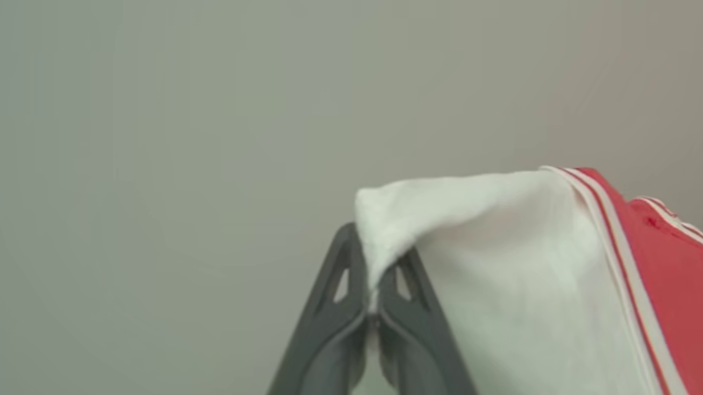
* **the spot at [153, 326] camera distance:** 0.28 metres
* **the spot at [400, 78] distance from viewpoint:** 0.24 metres
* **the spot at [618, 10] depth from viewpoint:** 0.26 metres
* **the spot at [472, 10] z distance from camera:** 0.23 metres
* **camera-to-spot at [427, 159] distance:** 0.25 metres
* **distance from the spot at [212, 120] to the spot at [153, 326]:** 0.13 metres
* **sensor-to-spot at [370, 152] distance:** 0.25 metres
